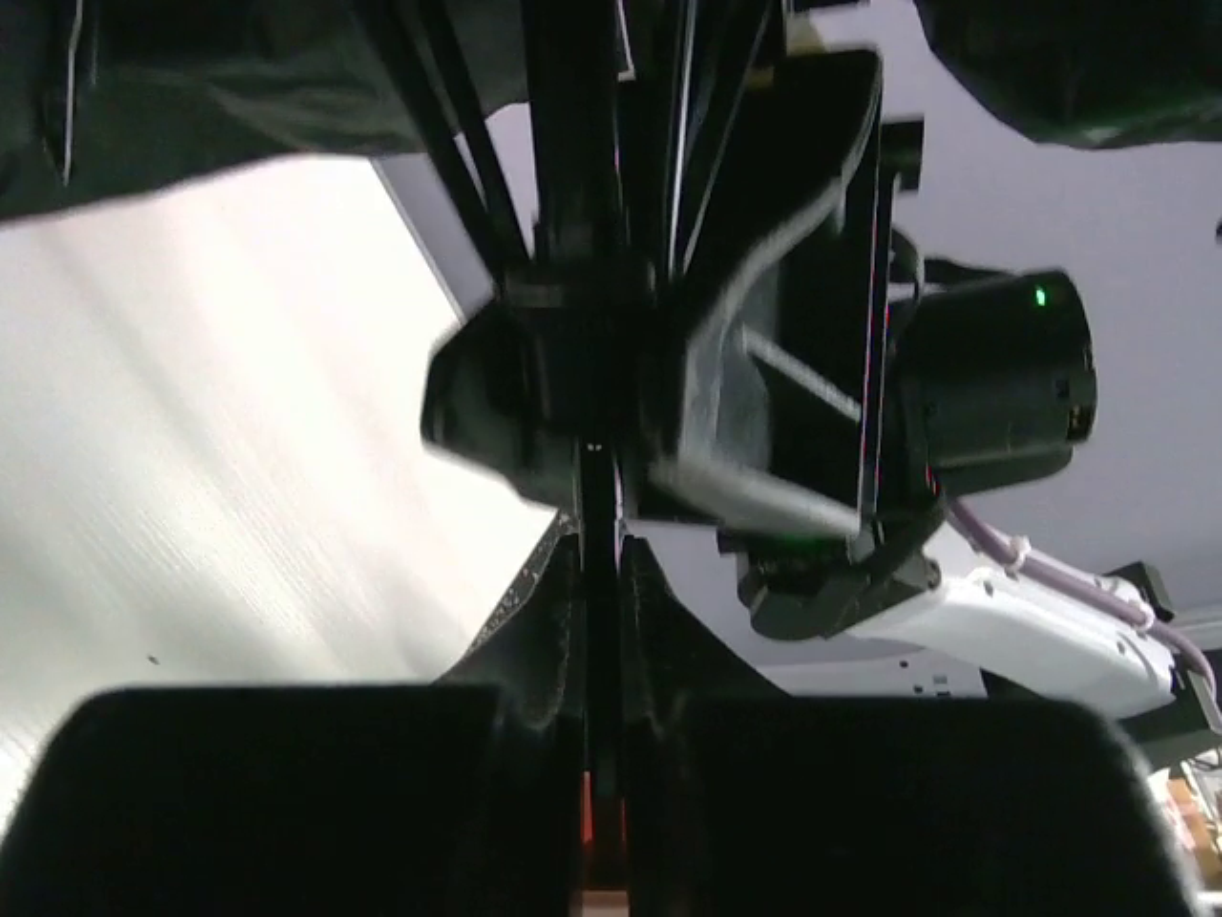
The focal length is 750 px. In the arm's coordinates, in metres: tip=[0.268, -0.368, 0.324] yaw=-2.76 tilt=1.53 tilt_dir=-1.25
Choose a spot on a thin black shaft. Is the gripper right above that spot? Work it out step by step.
Thin black shaft: at (598, 545)
Where the gripper would land: left of the image
Gap right in the image ≈ -0.022 m, ignoring height (the point only appears right of the landing spot because of the viewpoint)
Gap up in the image ≈ -0.013 m
Image right, in the arm's axes = (cos(yaw), sin(yaw)) = (cos(-2.76), sin(-2.76)) = (-0.928, -0.372)
Image up, in the arm's axes = (-sin(yaw), cos(yaw)) = (0.372, -0.928)
Move = gap right * image right + gap up * image up = -0.022 * (-0.928, -0.372) + (-0.013) * (0.372, -0.928) = (0.016, 0.020) m
Target = tip + move = (0.268, -0.368) + (0.016, 0.020) = (0.284, -0.348) m
Distance to move = sqrt(0.016^2 + 0.020^2) = 0.026 m
Lined up (within 0.02 m)? 0.026 >= 0.02, so no
